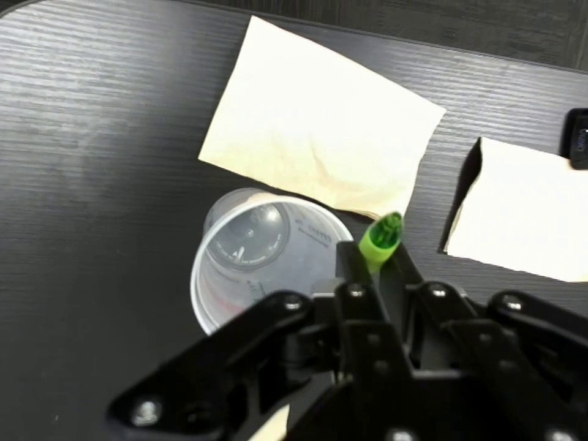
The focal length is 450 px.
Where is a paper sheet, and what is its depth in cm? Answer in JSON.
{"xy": [320, 130], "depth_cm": 33.3}
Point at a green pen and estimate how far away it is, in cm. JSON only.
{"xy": [380, 241], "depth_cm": 15.2}
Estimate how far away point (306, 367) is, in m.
0.123
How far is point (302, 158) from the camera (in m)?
0.336
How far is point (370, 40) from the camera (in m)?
0.329
